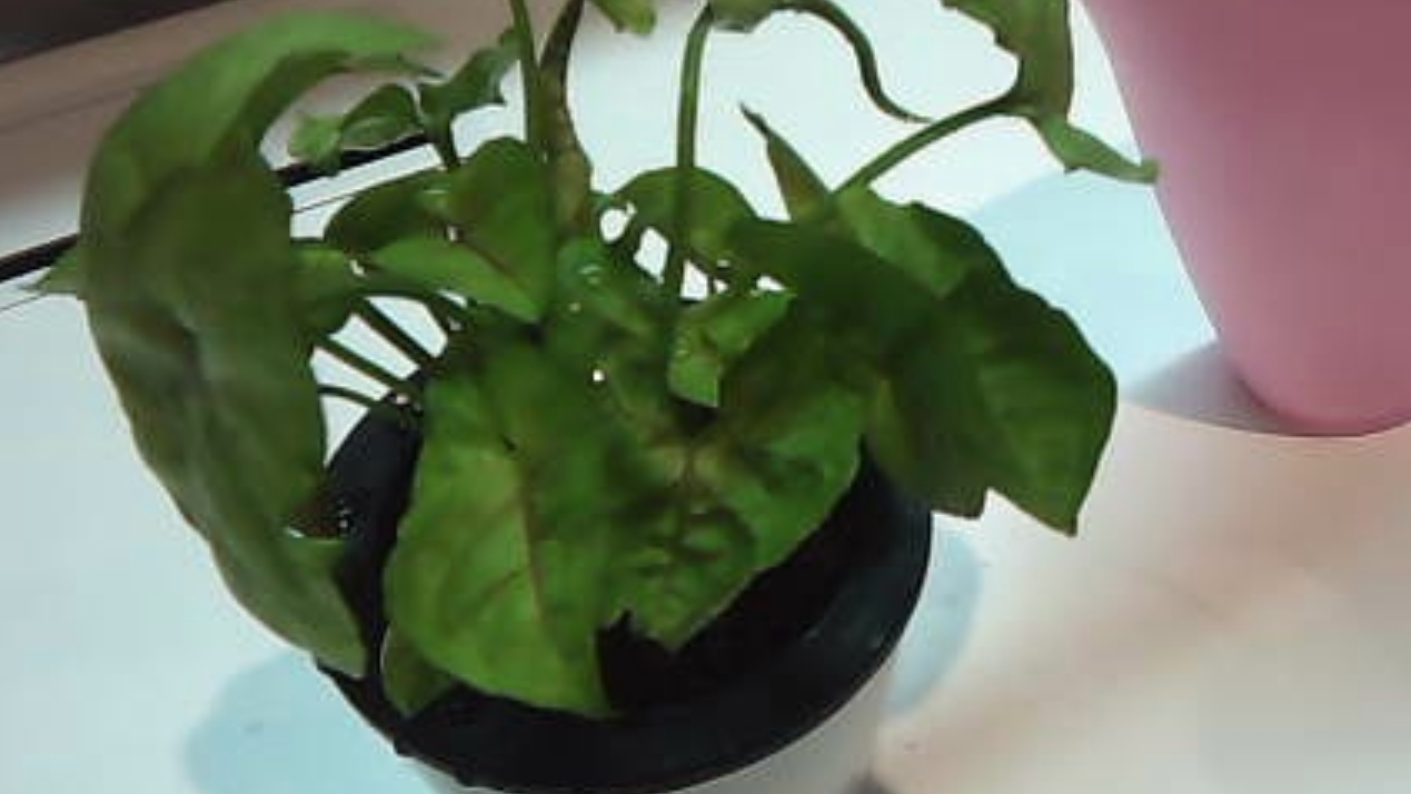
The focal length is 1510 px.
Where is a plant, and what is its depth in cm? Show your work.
Pixel: (652, 375)
Edges: (80, 226), (1112, 380)
Apparent span = √((1112 − 80)² + (380 − 226)²) = 1043 px
Actual span ≈ 15.4 cm
Distance from the camera = focal length × actual span ÷ apparent span = 1510 × 15.4 ÷ 1043 = 22.3 cm
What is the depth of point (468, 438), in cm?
23.0
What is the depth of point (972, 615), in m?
0.461
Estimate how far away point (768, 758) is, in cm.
29.1
